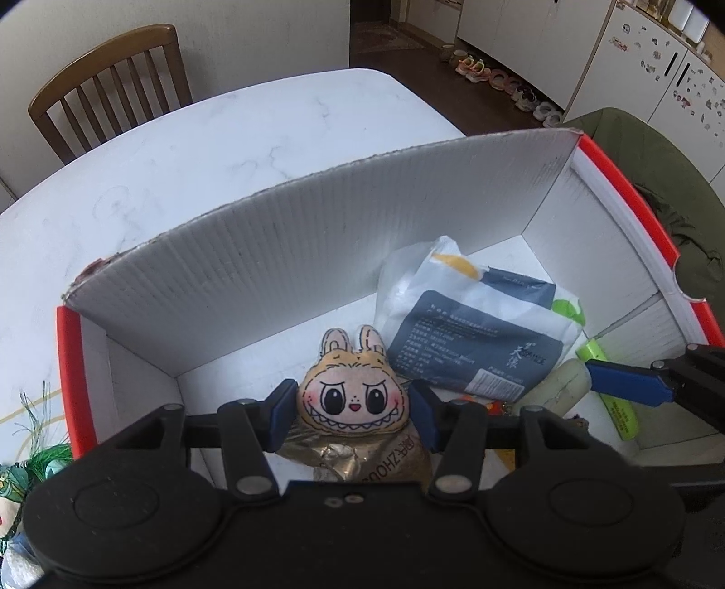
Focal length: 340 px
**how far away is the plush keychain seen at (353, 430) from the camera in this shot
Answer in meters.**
about 0.138 meters

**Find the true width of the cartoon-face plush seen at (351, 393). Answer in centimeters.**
about 4.3 centimeters

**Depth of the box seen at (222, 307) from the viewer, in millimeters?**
about 156 millimeters

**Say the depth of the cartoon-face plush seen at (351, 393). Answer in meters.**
about 0.141 meters

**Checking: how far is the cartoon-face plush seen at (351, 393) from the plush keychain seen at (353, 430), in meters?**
about 0.016 meters

